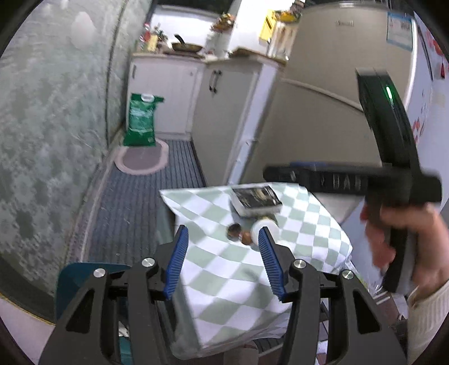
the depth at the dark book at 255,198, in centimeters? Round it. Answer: 27
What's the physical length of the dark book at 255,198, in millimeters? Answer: 75
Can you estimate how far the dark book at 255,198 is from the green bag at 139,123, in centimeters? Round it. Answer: 122
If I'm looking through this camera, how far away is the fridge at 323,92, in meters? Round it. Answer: 0.31
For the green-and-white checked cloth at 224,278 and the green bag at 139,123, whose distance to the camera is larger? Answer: green bag
